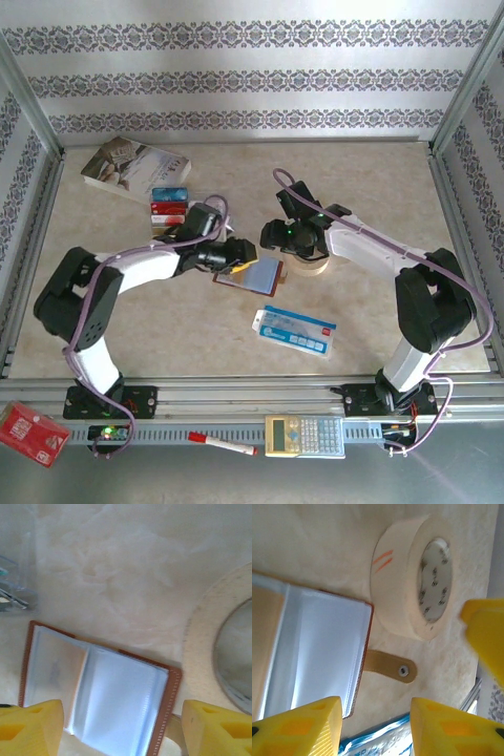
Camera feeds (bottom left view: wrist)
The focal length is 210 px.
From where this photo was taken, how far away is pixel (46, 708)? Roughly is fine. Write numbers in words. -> Seventy-nine millimetres
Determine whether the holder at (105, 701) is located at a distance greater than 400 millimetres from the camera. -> Nope
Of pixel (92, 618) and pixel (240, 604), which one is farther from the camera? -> Pixel (92, 618)
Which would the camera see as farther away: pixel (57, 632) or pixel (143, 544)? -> Pixel (57, 632)
